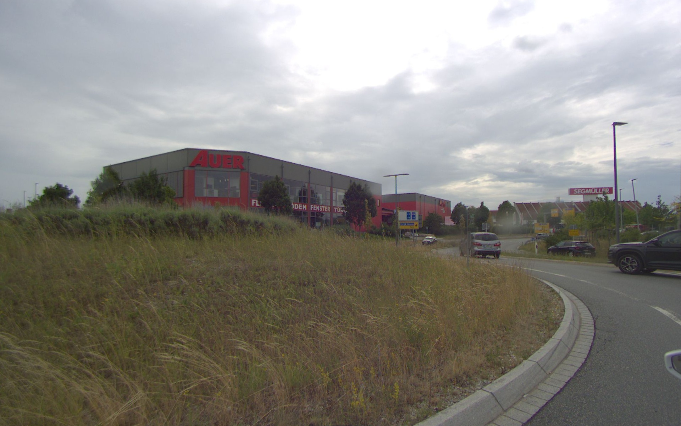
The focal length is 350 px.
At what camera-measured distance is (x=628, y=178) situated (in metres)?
44.4

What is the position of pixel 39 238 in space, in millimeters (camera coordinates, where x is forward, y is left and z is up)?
(6062, 5273, -378)

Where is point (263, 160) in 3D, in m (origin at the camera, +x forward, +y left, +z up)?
(50.17, 11.45, 7.58)

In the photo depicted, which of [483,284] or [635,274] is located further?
[635,274]

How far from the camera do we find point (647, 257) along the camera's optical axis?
1238 cm

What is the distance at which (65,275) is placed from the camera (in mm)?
4846

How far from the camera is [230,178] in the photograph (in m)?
49.1

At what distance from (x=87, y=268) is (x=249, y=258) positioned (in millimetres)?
2468

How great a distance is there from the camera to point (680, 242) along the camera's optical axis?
38.6 ft

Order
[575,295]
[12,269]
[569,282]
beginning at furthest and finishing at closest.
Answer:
1. [569,282]
2. [575,295]
3. [12,269]

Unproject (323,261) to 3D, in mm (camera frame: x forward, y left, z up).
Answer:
(7444, 419, -938)

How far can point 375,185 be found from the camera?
79.8 metres

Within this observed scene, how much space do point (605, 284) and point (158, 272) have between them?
34.1 feet

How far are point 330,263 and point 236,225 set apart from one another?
162 inches

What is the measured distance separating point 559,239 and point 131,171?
202 ft

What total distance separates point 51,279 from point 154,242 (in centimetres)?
258

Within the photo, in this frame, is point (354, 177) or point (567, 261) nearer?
point (567, 261)

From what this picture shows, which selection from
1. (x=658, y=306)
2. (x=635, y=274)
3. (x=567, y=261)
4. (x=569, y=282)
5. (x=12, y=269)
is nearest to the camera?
(x=12, y=269)

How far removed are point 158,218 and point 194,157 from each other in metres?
40.7

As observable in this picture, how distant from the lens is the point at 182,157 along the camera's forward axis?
45582 mm

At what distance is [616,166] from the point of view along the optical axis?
17.9m

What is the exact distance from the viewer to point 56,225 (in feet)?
24.6

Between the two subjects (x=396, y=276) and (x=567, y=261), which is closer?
(x=396, y=276)
